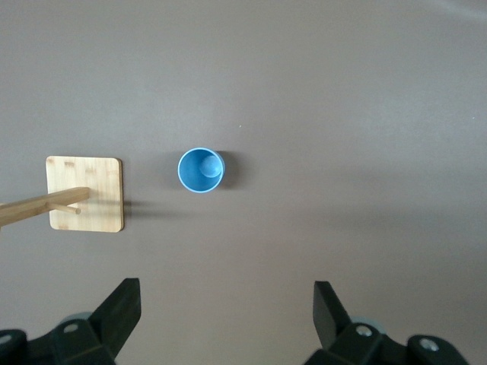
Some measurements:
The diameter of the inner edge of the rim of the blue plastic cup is 7.4 cm.
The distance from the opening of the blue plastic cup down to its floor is 9.2 cm.
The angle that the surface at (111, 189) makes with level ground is 1 deg.
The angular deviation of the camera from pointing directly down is 8 deg.
